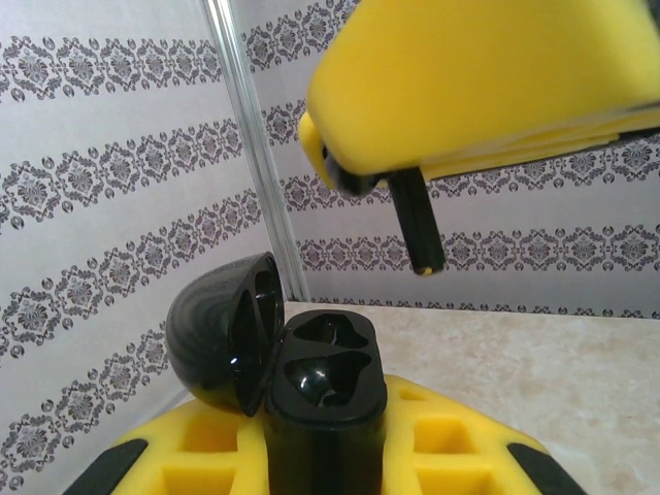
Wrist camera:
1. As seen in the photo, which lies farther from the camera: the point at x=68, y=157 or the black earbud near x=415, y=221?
the point at x=68, y=157
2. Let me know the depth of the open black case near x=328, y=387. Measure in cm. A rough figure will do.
about 7cm
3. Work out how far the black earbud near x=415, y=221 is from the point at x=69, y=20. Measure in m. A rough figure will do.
about 0.63m
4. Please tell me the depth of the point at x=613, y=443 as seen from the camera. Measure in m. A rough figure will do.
about 0.38m
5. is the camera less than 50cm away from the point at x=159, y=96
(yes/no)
no
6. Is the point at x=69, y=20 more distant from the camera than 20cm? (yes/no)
yes
